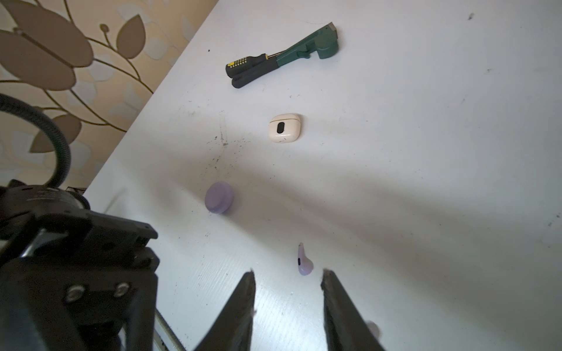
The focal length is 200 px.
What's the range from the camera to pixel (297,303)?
23.4 cm
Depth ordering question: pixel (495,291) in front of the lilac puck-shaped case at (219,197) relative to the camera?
yes
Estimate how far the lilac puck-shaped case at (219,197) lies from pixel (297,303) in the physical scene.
17.6 cm
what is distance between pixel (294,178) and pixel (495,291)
23.2 cm
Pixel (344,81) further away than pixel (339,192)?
yes
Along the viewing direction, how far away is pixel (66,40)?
44.0 cm
